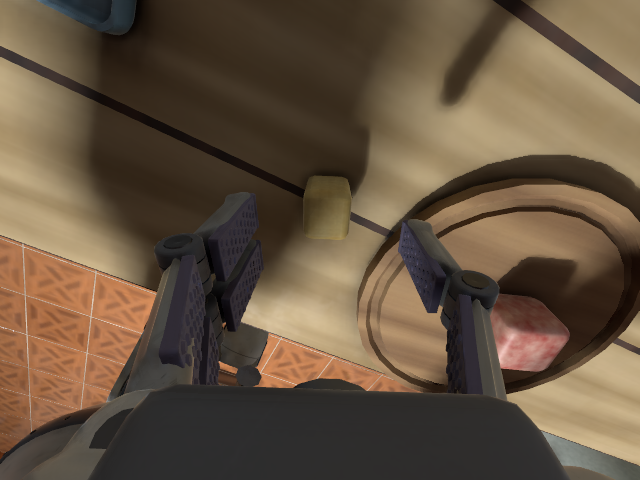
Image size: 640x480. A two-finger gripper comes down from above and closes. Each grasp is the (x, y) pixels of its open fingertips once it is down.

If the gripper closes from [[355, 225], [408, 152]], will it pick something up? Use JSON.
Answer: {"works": false, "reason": "slips"}

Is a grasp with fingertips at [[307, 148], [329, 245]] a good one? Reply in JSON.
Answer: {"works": true}

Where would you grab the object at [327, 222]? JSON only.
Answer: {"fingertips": [[290, 198], [363, 200]]}

